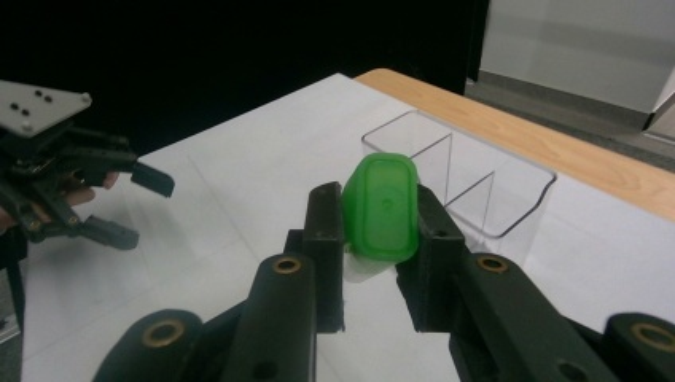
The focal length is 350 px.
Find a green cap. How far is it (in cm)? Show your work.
Location: (381, 188)
Edge pixels: (378, 153), (381, 260)
Apparent size = √((381 - 378)² + (260 - 153)²) = 107 px
Real size ≈ 2.7 cm
Distance from the camera = focal length × real size / apparent size = 350 × 2.7 / 107 = 8.8 cm
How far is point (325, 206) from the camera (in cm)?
9.2
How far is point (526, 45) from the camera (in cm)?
169.0
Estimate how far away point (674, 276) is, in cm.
25.9
